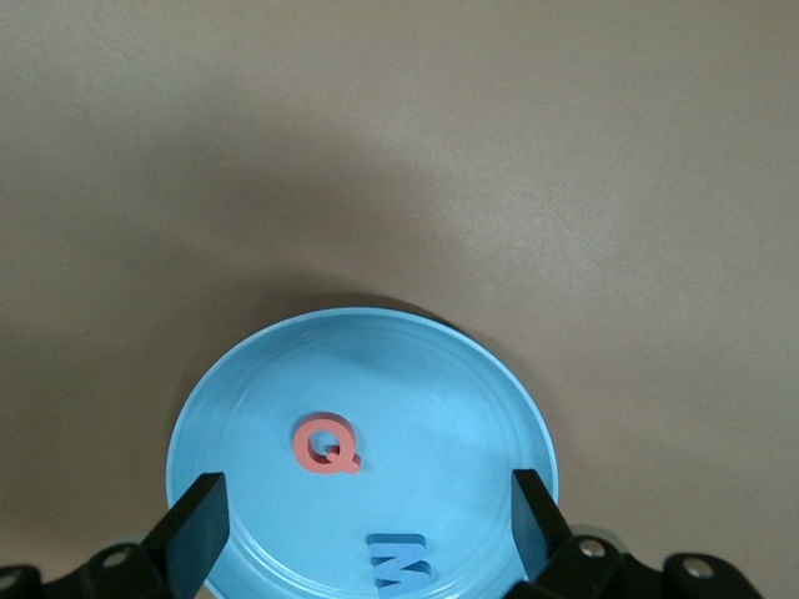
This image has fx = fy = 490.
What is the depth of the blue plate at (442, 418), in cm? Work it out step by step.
Actual size ≈ 18.9 cm
Opposite edges: (169, 453), (553, 453)
Size in pixels = 553 − 169 = 384 px
Depth = focal length × actual size / size in pixels = 490 × 18.9 / 384 = 24.1 cm
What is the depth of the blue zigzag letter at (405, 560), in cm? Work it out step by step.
Actual size ≈ 2.8 cm
Opposite edges: (375, 567), (425, 557)
Size in pixels = √((425 − 375)² + (567 − 557)²) = 51 px
Depth = focal length × actual size / size in pixels = 490 × 2.8 / 51 = 26.9 cm
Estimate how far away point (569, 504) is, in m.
0.268
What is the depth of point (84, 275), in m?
0.244
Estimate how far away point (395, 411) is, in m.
0.253
